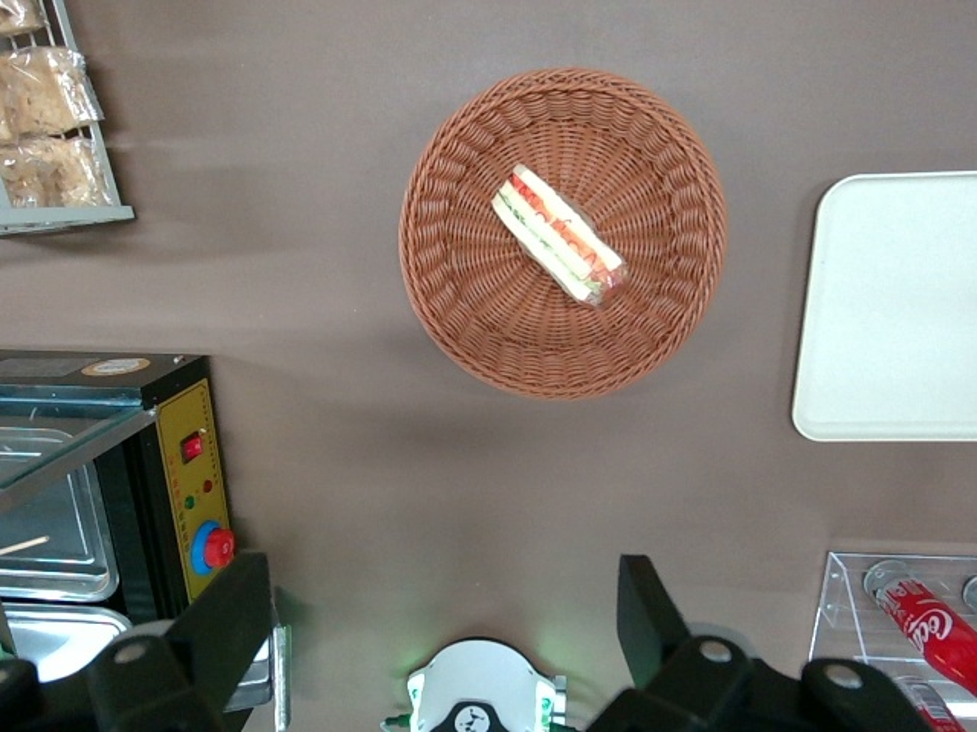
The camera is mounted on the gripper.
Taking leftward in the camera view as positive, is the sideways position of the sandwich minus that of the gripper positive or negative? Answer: negative
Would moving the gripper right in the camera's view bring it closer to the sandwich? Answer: yes
